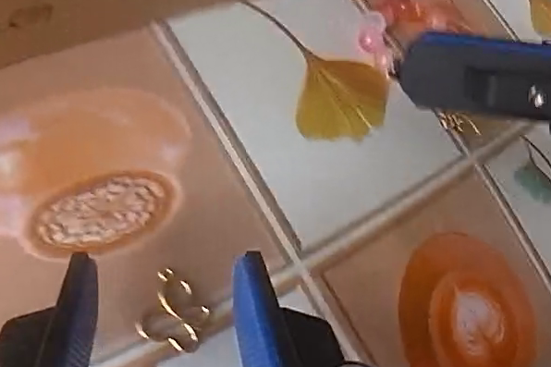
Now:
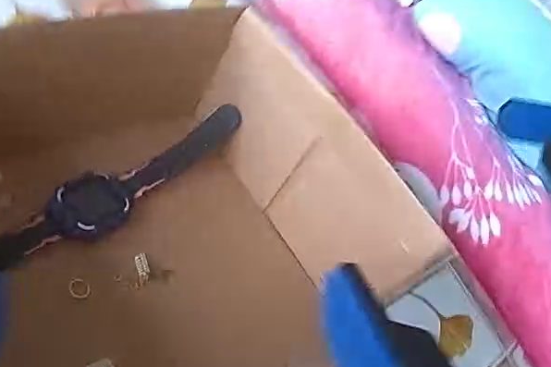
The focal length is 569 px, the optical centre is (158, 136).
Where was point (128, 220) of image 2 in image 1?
out of view
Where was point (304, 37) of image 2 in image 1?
out of view
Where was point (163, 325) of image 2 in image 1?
out of view
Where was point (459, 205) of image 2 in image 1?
out of view
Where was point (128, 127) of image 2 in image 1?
out of view
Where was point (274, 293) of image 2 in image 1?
out of view
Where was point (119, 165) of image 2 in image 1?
out of view
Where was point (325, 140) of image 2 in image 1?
out of view
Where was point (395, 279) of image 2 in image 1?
out of view
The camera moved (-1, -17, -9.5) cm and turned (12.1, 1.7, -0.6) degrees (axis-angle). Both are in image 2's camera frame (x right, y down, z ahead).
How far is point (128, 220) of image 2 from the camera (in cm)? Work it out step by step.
Same point in image 1: out of view, so can't triangulate
Depth by eye: about 38.0 cm
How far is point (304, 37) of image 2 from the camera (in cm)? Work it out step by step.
Same point in image 1: out of view, so can't triangulate
Depth by eye: about 63.6 cm
